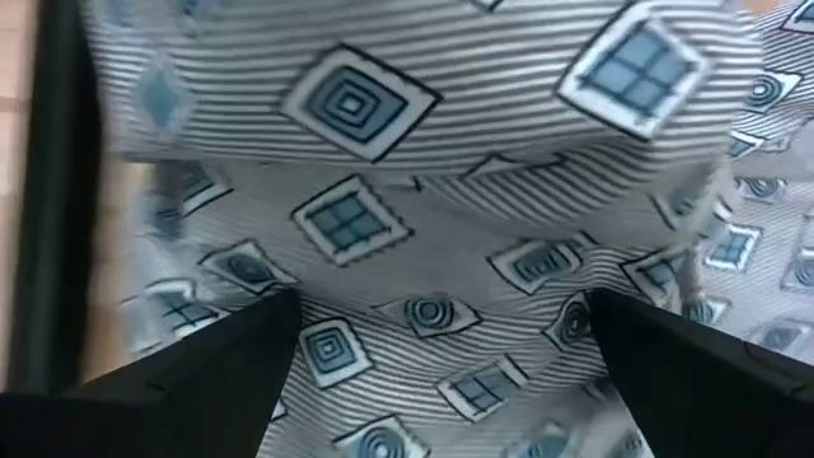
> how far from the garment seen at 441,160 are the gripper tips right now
Approximately 5.2 cm
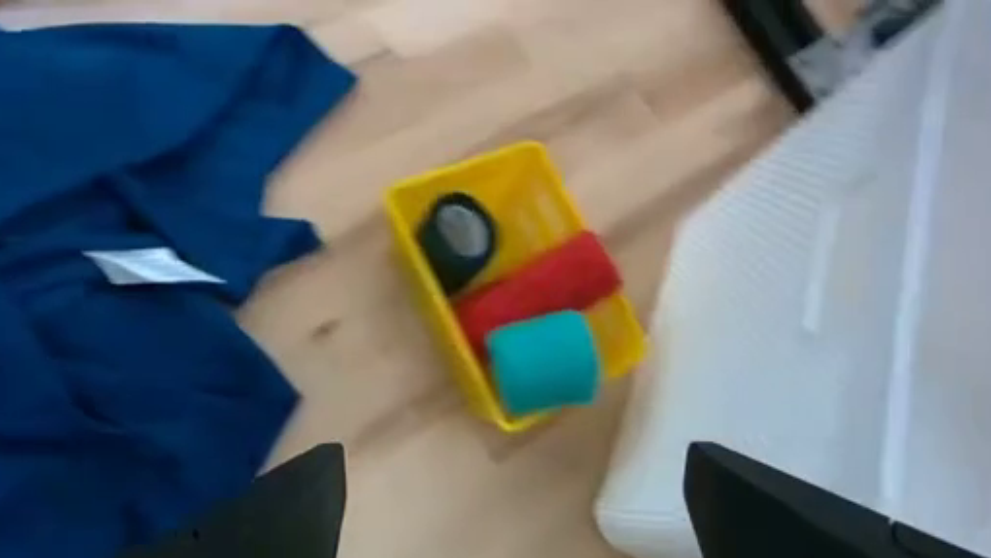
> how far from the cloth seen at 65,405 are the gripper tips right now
Approximately 24.3 cm
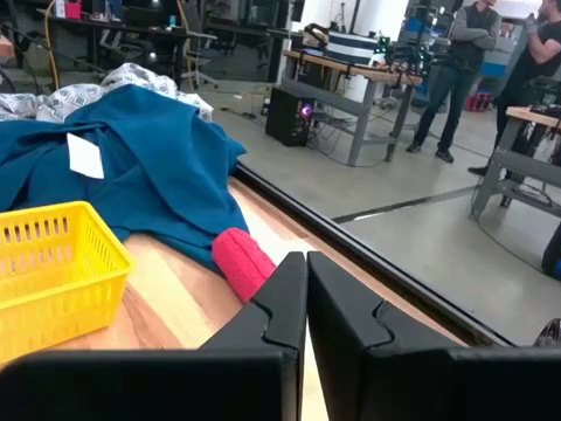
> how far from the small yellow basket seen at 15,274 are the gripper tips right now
Approximately 31.0 cm
